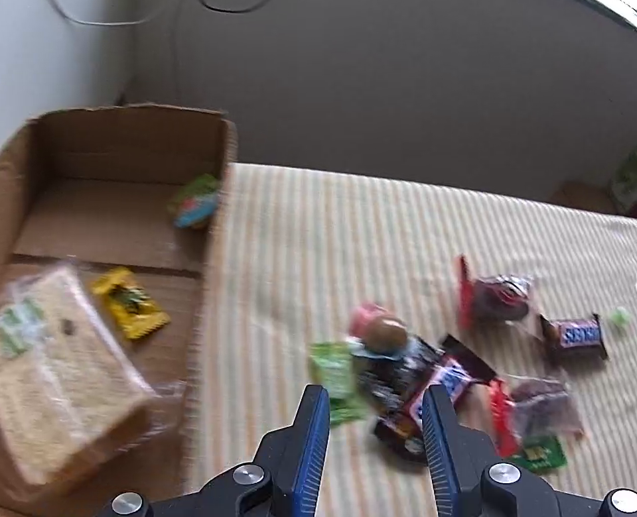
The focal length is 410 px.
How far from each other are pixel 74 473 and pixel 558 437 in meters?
0.29

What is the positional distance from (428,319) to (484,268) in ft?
0.24

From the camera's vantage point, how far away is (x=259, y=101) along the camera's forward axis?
0.67m

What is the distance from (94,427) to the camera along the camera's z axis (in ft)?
0.49

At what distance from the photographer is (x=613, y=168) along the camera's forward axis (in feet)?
2.64

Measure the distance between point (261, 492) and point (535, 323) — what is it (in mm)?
268

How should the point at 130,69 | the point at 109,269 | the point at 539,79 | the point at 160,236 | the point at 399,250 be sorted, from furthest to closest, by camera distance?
1. the point at 539,79
2. the point at 130,69
3. the point at 399,250
4. the point at 160,236
5. the point at 109,269

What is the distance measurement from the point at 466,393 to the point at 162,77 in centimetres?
66.6

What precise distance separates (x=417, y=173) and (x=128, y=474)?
78.3 centimetres

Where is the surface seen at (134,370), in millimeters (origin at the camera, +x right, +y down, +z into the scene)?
(-92, 52, 180)

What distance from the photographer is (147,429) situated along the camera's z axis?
0.558ft

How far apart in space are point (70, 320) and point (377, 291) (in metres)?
0.19

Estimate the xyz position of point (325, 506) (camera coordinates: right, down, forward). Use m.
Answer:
(0.000, 0.126, 0.181)

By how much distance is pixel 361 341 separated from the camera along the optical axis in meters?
0.24

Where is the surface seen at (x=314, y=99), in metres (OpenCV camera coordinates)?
(-0.012, -0.279, 0.679)

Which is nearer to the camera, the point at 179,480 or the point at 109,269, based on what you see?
the point at 179,480

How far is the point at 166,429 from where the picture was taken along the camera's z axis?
0.595 feet

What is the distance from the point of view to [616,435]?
22.3 cm

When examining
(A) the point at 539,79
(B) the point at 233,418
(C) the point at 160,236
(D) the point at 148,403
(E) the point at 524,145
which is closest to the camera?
(D) the point at 148,403

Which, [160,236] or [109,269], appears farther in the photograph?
[160,236]

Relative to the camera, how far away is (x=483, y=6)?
1.738ft

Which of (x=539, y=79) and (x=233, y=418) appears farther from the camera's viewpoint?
(x=539, y=79)

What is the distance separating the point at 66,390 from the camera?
157 mm
